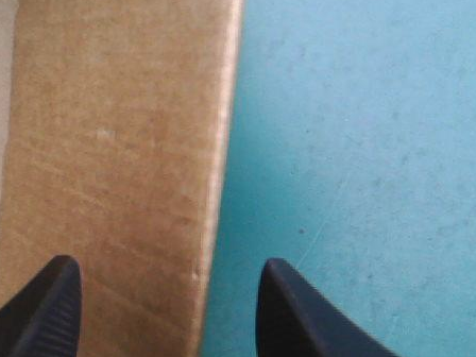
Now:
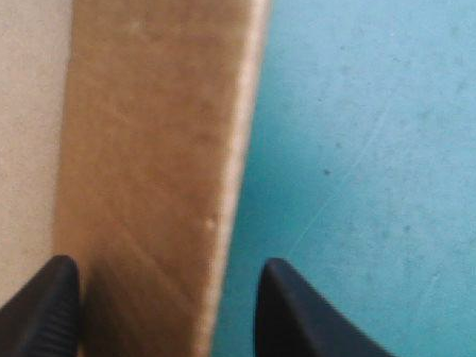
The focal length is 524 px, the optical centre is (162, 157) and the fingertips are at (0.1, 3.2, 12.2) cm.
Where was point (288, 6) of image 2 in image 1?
[262, 100]
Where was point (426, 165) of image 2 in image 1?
[381, 223]
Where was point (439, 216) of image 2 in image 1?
[395, 265]
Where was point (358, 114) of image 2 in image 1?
[323, 183]
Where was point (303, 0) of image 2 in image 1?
[273, 95]
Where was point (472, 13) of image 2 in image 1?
[409, 101]
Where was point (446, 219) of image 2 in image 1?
[401, 267]
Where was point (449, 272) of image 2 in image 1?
[408, 312]
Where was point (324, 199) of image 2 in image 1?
[301, 253]
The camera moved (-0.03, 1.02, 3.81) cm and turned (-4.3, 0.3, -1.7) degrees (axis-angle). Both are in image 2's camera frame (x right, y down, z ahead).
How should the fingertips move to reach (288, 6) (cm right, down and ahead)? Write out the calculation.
Match in image 1: (262, 100)
Lens distortion: small
Corrected for the turn = (262, 100) rotated by (4.3, -0.3, 1.7) degrees = (262, 63)
Shift in y = 63 - 6 = 57 px
Pixels from centre = 63 - 157 = -94 px
Depth = (focal length * move down - pixels from centre * move ahead) / shift = (524 * 1.02 - (-94) * 3.81) / 57 = (534.48 - (-358.14)) / 57 = 892.62 / 57 = 15.7 cm
Right of the camera = (x - centre x) * depth / focal length = (288 - 162) * 15.7 / 524 = 3.8 cm
Down from the camera = (y - centre y) * depth / focal length = (6 - 157) * 15.7 / 524 = -4.5 cm
Offset = (right, down, depth) - fingertips = (3.8, -4.5, 15.7) - (0.1, 3.2, 12.2) = (3.7, -7.7, 3.5) cm
Would closing now pinch that exact spot? no
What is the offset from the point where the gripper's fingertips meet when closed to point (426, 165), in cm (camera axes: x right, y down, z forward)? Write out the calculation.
Match in image 1: (381, 223)
Lens distortion: small
Corrected for the turn = (381, 223) rotated by (4.3, -0.3, 1.7) degrees = (375, 190)
Shift in x = 375 - 426 = -51 px
Pixels from centre = 375 - 162 = 213 px
Depth = (focal length * move right - pixels from centre * move ahead) / shift = (524 * (-0.03) - 213 * 3.81) / (-51) = (-15.72 - 811.53) / (-51) = -827.25 / (-51) = 16.2 cm
Right of the camera = (x - centre x) * depth / focal length = (426 - 162) * 16.2 / 524 = 8.2 cm
Down from the camera = (y - centre y) * depth / focal length = (165 - 157) * 16.2 / 524 = 0.2 cm
Offset = (right, down, depth) - fingertips = (8.2, 0.2, 16.2) - (0.1, 3.2, 12.2) = (8.1, -3.0, 4.0) cm
Would closing now pinch that exact spot? no
